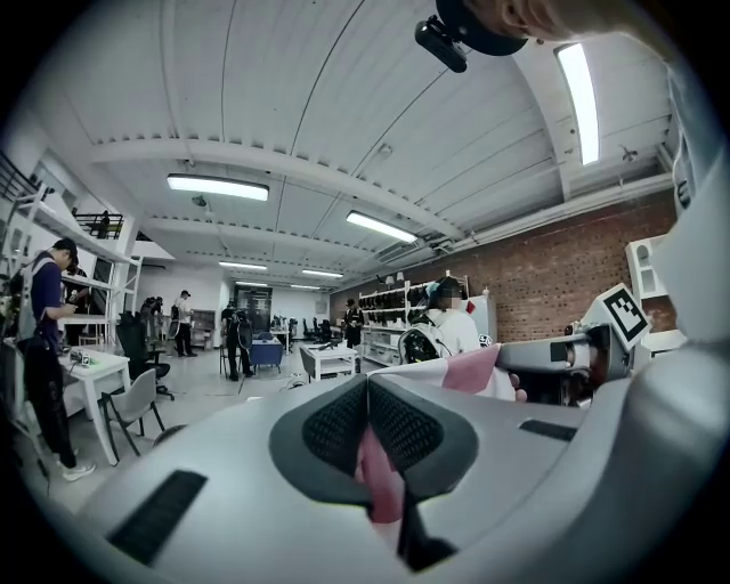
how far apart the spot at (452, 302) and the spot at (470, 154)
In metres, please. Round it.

1.7 meters.

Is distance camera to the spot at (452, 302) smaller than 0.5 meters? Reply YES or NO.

NO.

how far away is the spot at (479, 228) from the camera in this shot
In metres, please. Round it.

3.0 meters.

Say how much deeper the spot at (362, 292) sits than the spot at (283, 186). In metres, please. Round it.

3.5 meters.

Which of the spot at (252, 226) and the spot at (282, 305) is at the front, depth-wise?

The spot at (252, 226).

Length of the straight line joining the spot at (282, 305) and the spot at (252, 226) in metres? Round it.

2.9 meters.

